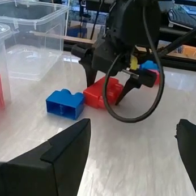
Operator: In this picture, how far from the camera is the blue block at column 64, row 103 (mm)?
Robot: 343 mm
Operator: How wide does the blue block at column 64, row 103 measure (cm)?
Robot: 7.2 cm
